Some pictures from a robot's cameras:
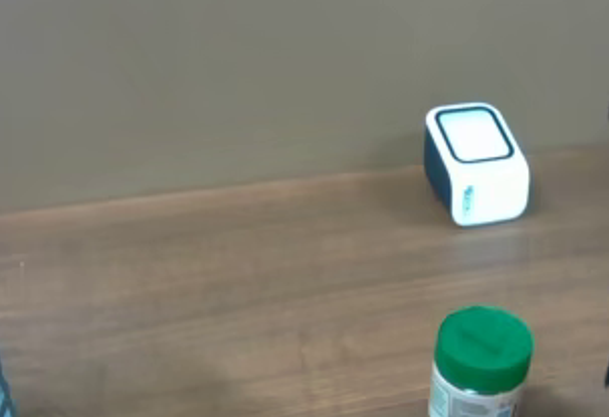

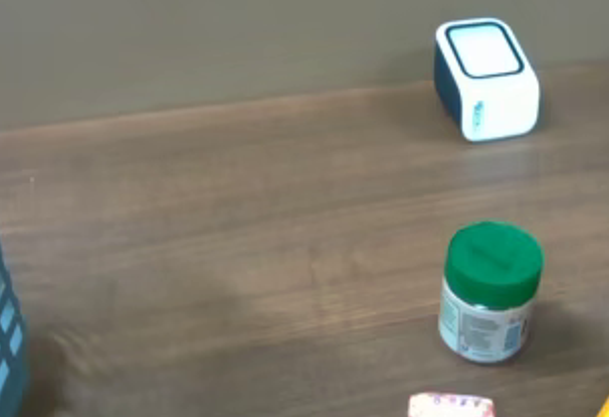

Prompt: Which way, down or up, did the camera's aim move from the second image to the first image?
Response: Up

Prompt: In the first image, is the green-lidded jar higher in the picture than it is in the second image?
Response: No

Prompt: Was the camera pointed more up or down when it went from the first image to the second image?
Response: Down

